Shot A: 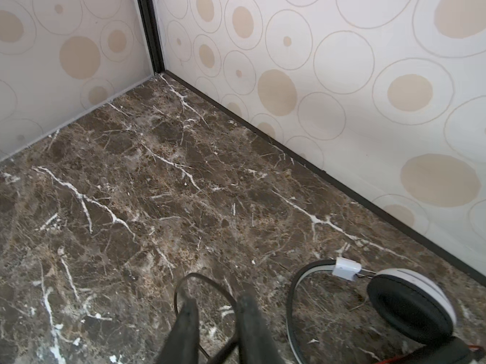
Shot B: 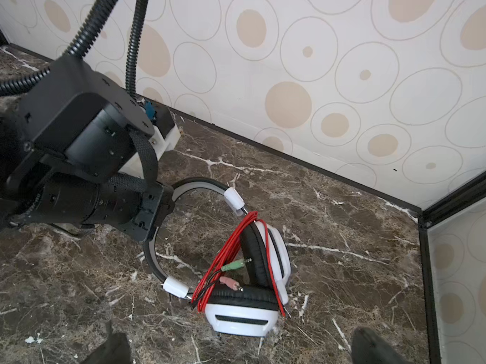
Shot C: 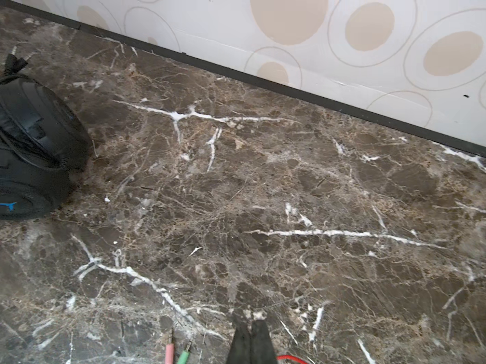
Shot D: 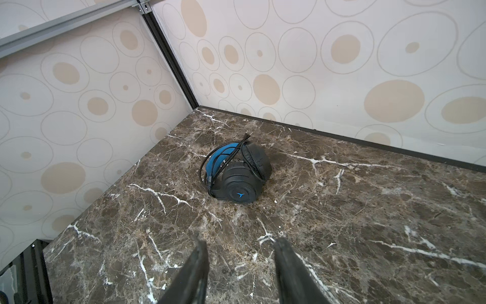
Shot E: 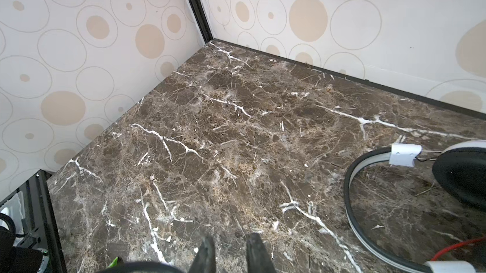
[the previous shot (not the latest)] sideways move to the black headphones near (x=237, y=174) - left: 0.009 m
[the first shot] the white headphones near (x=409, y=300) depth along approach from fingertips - 0.151 m
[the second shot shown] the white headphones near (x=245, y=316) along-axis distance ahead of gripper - 0.135 m
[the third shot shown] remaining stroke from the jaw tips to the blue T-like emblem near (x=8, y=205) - 0.158 m
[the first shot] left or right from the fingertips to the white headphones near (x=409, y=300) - right
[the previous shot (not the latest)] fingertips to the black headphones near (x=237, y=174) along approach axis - 0.250 m
